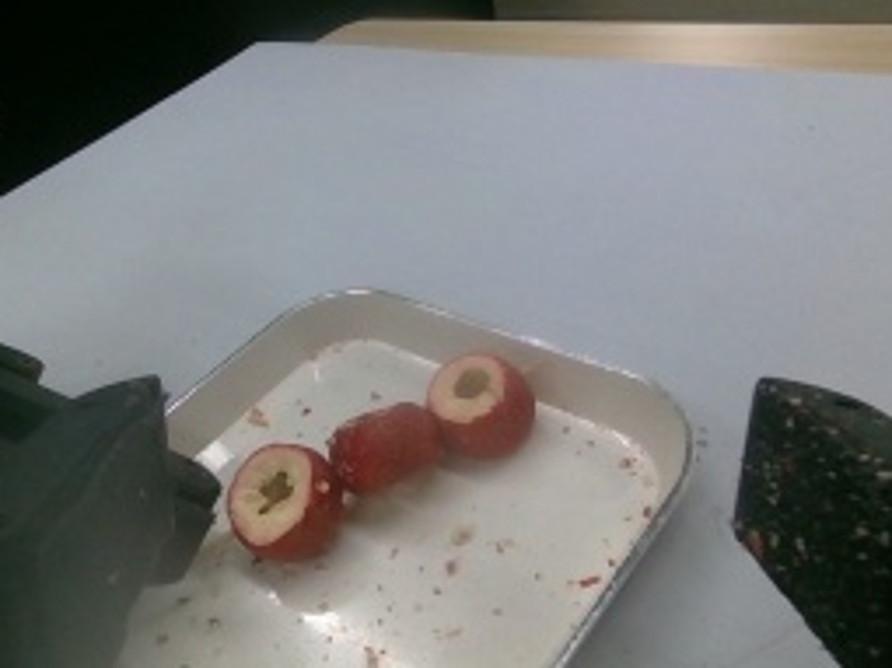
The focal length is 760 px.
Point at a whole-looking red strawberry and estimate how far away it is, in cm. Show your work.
Location: (386, 442)
Opposite edges: (338, 467), (436, 422)
Apparent span = √((436 - 338)² + (467 - 422)²) = 108 px
Real span ≈ 2.9 cm
Distance from the camera = focal length · real span / apparent span = 760 · 2.9 / 108 = 20.4 cm
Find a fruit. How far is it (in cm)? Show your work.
Location: (480, 396)
Opposite edges: (428, 405), (533, 405)
Apparent span = 533 - 428 = 105 px
Real span ≈ 2.9 cm
Distance from the camera = focal length · real span / apparent span = 760 · 2.9 / 105 = 21.0 cm
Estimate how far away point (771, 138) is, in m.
0.308
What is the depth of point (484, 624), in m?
0.179
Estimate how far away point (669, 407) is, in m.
0.192
